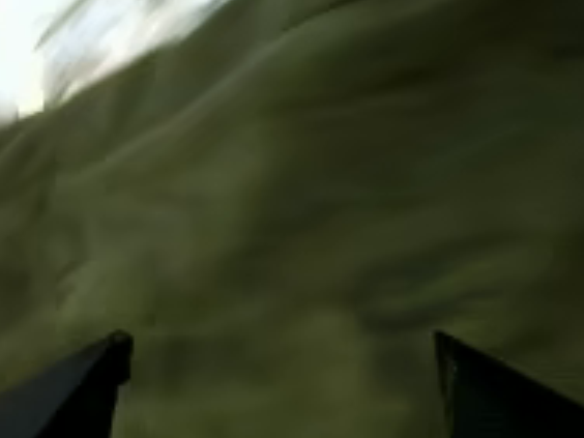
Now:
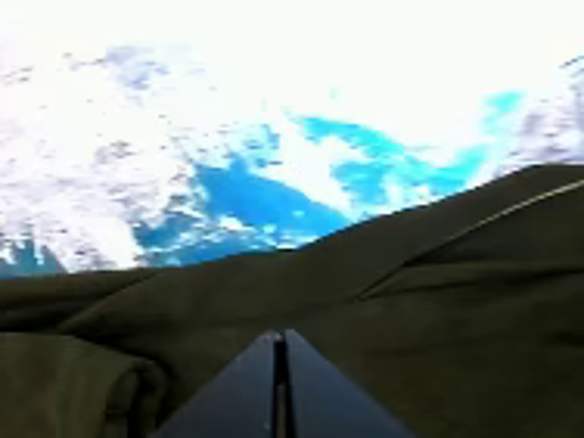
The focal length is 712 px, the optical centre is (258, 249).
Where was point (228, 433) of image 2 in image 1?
on the gripper
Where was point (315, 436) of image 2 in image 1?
on the gripper
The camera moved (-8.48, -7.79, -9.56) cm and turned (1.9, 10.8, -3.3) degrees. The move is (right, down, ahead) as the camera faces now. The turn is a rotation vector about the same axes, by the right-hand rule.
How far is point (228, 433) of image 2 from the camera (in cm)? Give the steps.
In image 1: it moves with the camera, so can't triangulate
Depth ≈ 11.3 cm
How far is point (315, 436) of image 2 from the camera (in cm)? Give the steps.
In image 1: it moves with the camera, so can't triangulate
Depth ≈ 11.7 cm
